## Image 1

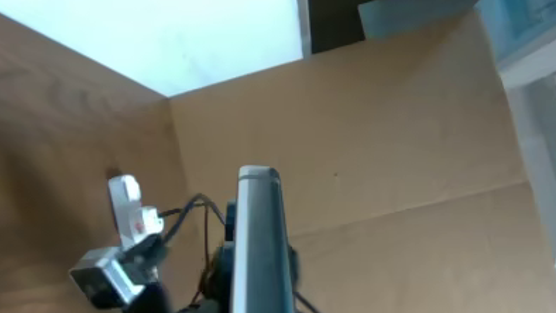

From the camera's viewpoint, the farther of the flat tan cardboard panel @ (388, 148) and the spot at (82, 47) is the flat tan cardboard panel @ (388, 148).
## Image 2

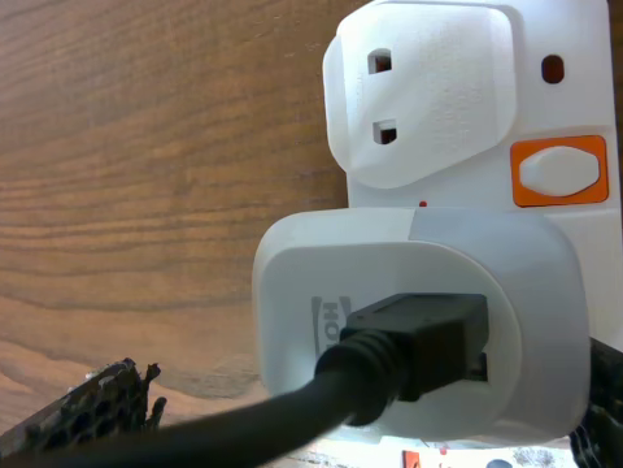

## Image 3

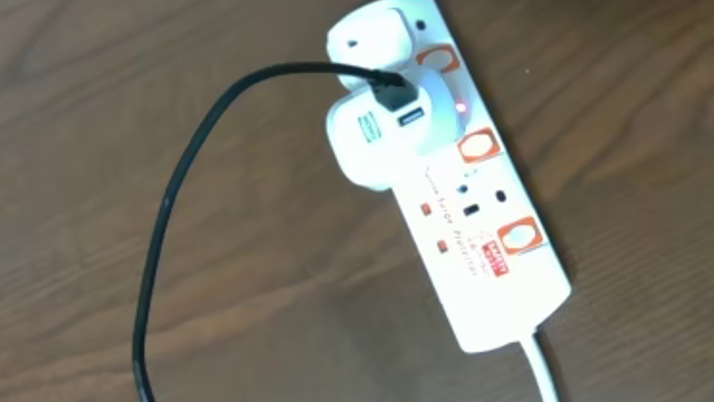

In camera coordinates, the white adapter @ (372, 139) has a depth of 32.0 cm.
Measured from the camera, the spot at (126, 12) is 45.6 cm away.
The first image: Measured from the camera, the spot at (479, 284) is 104.2 cm away.
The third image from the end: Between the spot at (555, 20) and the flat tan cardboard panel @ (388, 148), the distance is 183.5 cm.
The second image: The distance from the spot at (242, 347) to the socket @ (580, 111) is 13.6 cm.
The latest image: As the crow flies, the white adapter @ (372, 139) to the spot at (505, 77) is 9.6 cm.
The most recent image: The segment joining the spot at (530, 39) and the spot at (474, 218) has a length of 11.3 cm.
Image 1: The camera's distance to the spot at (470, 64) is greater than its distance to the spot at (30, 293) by 59.1 cm.
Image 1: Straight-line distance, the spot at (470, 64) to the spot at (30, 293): 97.4 cm.
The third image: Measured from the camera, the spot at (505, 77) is 35.9 cm away.
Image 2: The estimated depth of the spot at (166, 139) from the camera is 17.9 cm.
